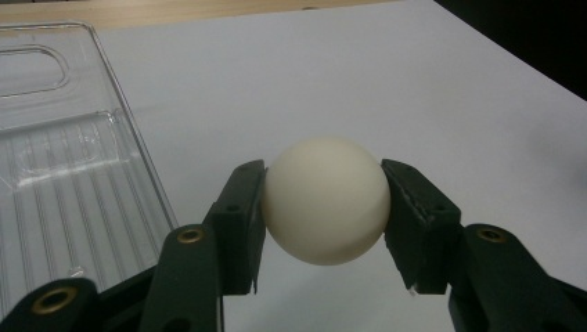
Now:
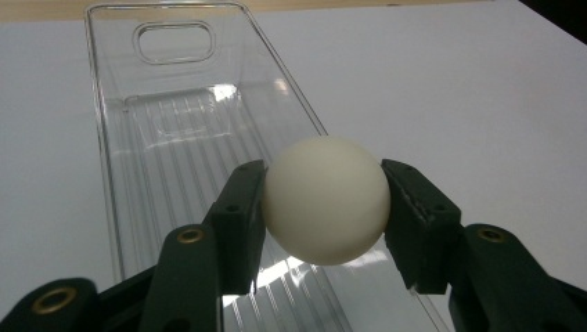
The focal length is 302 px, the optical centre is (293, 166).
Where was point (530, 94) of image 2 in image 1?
[440, 95]
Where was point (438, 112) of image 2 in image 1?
[344, 122]
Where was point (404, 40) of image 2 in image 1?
[315, 47]
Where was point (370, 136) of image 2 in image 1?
[267, 155]
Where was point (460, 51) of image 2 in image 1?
[372, 55]
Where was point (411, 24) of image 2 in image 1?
[324, 29]
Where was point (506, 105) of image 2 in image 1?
[415, 109]
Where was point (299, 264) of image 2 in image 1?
hidden
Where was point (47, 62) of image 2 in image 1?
out of view
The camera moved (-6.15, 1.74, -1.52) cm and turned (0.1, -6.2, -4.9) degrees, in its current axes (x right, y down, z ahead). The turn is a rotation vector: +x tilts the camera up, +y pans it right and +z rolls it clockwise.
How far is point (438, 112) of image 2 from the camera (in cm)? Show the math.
In image 1: (344, 122)
Lens distortion: small
Corrected for the turn = (344, 122) rotated by (-0.1, 6.2, 4.9) degrees = (382, 127)
Parallax in x = 382 - 438 = -56 px
Pixels from centre = 382 - 293 = 89 px
Depth = (focal length * move right - pixels from centre * move ahead) / parallax = (302 * (-6.15) - 89 * (-1.52)) / (-56) = (-1857.3 - (-135.28)) / (-56) = -1722.02 / (-56) = 30.8 cm
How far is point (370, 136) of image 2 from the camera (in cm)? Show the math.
In image 1: (267, 155)
Lens distortion: small
Corrected for the turn = (267, 155) rotated by (-0.1, 6.2, 4.9) degrees = (301, 155)
Parallax in x = 301 - 370 = -69 px
Pixels from centre = 301 - 293 = 8 px
Depth = (focal length * move right - pixels from centre * move ahead) / parallax = (302 * (-6.15) - 8 * (-1.52)) / (-69) = (-1857.3 - (-12.16)) / (-69) = -1845.14 / (-69) = 26.7 cm
